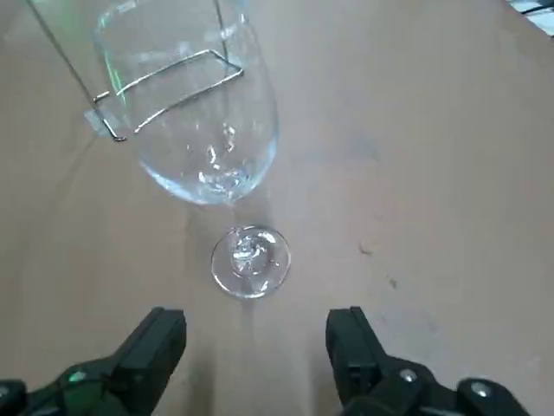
For pixel 19,212 and pixel 193,381, how much farther from the camera is the first? Answer in cm. No need to be exact. Reply in plain English.

11 centimeters more distance.

Tell which is farther away: pixel 191,401 or pixel 71,99. Reply in plain English.

Pixel 71,99 is further.

From where the camera is, is pixel 449,48 the more distant one compared to pixel 367,123?

yes

What depth does the camera see pixel 43,35 at? Answer in cm. No need to be exact. Reply in plain English.

62 centimeters.

What's the 3D distance pixel 19,212 to pixel 191,401? Answer in cm. No need to be exact. Reply in plain English.

I get 28 centimeters.

